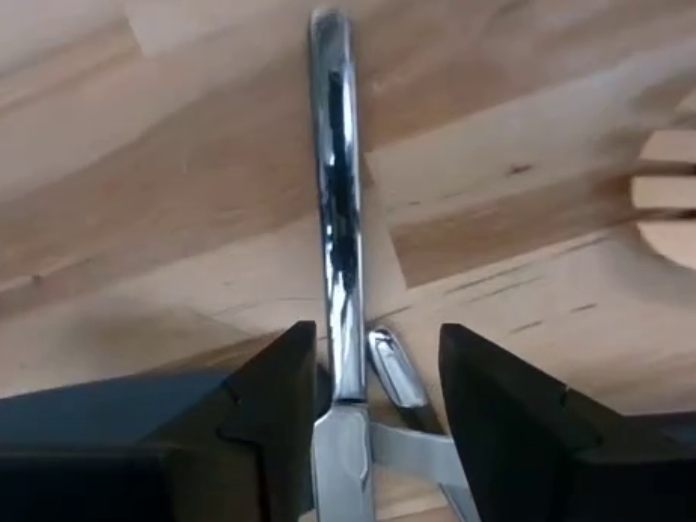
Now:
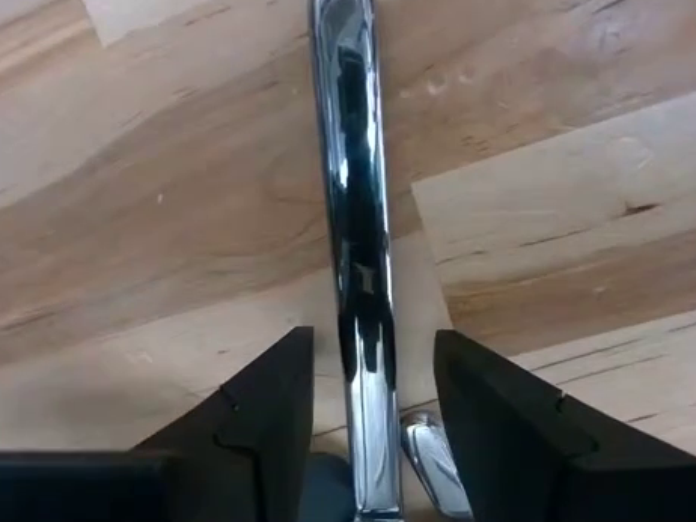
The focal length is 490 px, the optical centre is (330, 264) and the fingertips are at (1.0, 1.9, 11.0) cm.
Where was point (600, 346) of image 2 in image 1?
[502, 270]
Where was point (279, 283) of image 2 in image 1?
[271, 229]
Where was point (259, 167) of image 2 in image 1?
[259, 144]
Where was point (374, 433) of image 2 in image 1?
[348, 344]
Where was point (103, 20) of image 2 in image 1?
[145, 39]
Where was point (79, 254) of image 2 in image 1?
[120, 212]
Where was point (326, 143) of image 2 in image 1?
[317, 137]
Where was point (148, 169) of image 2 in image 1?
[175, 146]
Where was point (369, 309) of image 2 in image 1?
[344, 250]
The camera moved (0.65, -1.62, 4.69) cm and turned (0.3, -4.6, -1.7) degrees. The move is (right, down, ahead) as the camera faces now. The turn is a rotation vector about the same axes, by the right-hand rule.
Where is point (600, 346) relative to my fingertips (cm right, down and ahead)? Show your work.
Same point in image 1: (502, 270)
Lens distortion: small
Without the rotation = (502, 270) rotated by (-0.3, 4.6, 1.7) degrees = (547, 279)
Disparity in y = 279 - 346 = -67 px
Pixels from centre = 279 - 264 = 15 px
Depth = (focal length * move down - pixels from centre * move ahead) / disparity = (490 * (-1.62) - 15 * 4.69) / (-67) = (-793.8 - 70.35) / (-67) = -864.15 / (-67) = 12.9 cm
Right of the camera = (x - centre x) * depth / focal length = (600 - 330) * 12.9 / 490 = 7.1 cm
Down from the camera = (y - centre y) * depth / focal length = (346 - 264) * 12.9 / 490 = 2.2 cm
Offset = (right, down, depth) - fingertips = (7.1, 2.2, 12.9) - (1.0, 1.9, 11.0) = (6.1, 0.3, 1.9) cm
Would the fingertips close on that exact spot? no
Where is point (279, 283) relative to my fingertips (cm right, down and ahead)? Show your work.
Same point in image 1: (271, 229)
Lens distortion: small
Without the rotation = (271, 229) rotated by (-0.3, 4.6, 1.7) degrees = (312, 231)
Disparity in y = 231 - 283 = -52 px
Pixels from centre = 231 - 264 = -33 px
Depth = (focal length * move down - pixels from centre * move ahead) / disparity = (490 * (-1.62) - (-33) * 4.69) / (-52) = (-793.8 - (-154.77)) / (-52) = -639.03 / (-52) = 12.3 cm
Right of the camera = (x - centre x) * depth / focal length = (279 - 330) * 12.3 / 490 = -1.3 cm
Down from the camera = (y - centre y) * depth / focal length = (283 - 264) * 12.3 / 490 = 0.5 cm
Offset = (right, down, depth) - fingertips = (-1.3, 0.5, 12.3) - (1.0, 1.9, 11.0) = (-2.3, -1.4, 1.3) cm
Would the fingertips close on that exact spot? no
